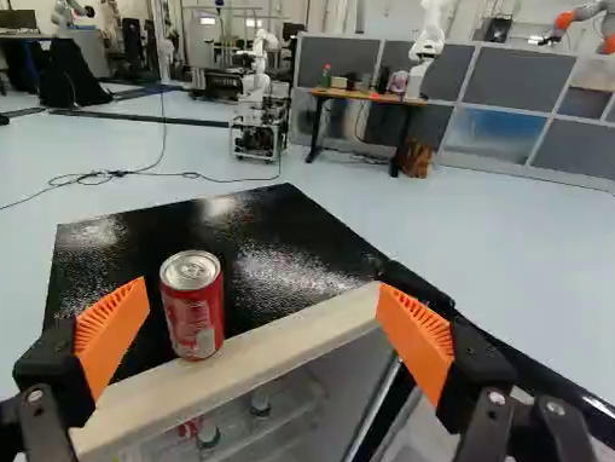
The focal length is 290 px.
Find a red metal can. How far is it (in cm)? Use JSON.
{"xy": [191, 316], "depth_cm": 26.4}
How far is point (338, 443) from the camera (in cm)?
67.2
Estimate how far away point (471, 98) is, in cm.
299.9
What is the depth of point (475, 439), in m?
0.091
